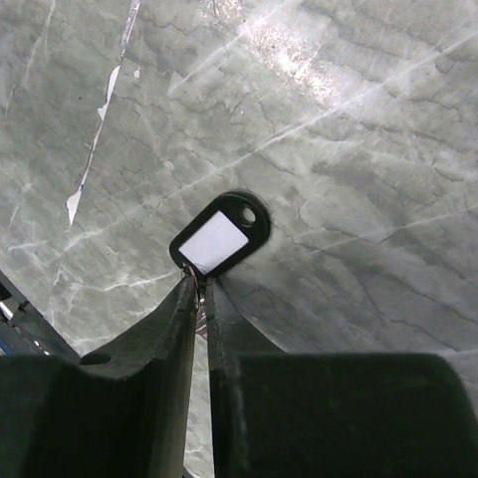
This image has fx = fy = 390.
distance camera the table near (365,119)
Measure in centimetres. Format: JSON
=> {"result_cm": 9.5}
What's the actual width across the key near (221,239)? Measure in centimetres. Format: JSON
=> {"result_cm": 2.2}
